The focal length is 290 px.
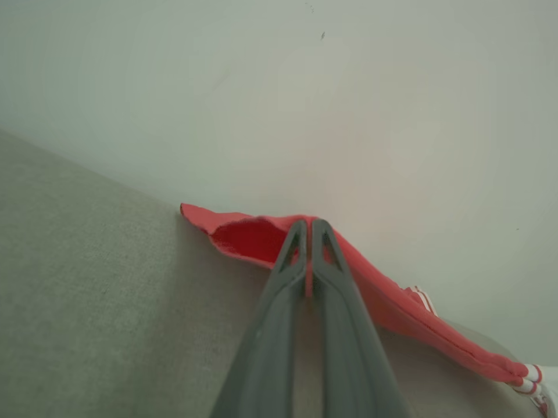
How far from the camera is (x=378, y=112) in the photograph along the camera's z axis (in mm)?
431

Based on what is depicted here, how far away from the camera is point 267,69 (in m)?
0.395

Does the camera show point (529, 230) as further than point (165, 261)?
Yes

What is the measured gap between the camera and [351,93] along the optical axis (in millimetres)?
417

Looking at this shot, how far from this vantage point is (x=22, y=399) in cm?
12.1

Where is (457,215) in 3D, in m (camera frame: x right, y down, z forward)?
(0.351, 0.012, 0.520)

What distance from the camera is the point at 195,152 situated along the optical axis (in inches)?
16.80

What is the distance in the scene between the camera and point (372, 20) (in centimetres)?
38.3

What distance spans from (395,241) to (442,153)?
17.9 cm

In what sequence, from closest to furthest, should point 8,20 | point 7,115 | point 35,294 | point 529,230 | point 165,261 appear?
1. point 35,294
2. point 165,261
3. point 8,20
4. point 7,115
5. point 529,230

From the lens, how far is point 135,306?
192mm

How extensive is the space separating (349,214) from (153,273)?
347mm

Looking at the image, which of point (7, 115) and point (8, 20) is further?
point (7, 115)

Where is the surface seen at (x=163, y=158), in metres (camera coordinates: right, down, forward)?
(-0.164, -0.072, 0.425)

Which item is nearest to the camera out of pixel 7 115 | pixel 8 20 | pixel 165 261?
pixel 165 261

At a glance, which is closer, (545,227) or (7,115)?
(7,115)

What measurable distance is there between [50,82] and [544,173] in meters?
0.832

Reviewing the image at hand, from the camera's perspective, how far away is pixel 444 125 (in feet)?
1.476

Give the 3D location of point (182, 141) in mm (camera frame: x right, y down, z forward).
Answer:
(-135, -95, 419)

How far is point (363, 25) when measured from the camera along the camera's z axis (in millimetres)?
384

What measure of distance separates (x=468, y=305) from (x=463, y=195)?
11.82 inches

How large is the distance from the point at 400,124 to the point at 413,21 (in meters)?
0.142

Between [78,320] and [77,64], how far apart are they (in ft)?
1.142
